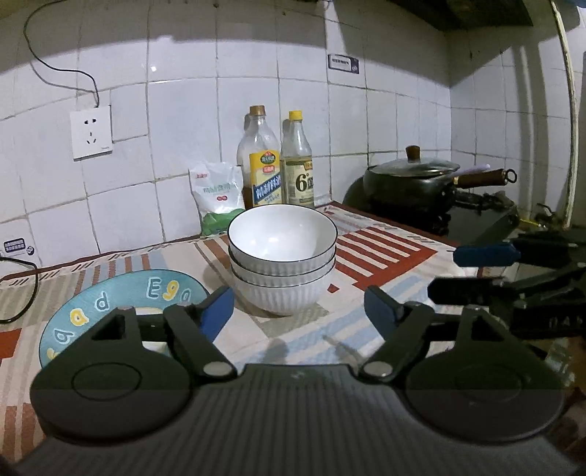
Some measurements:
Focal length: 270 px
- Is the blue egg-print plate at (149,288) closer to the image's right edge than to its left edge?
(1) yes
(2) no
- 2
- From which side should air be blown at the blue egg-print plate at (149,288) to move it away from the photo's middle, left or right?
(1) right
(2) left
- 1
